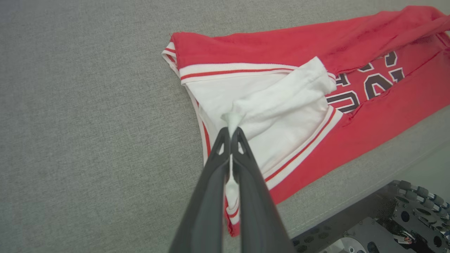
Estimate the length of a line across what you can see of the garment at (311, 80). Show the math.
True span ~ 18.2 cm
Endpoints: (305, 26), (322, 176)
Span in the image = sqrt((322 - 305)**2 + (176 - 26)**2) = 151 px
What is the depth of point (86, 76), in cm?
16.9
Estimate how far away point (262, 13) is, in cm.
21.6
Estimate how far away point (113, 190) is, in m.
0.150
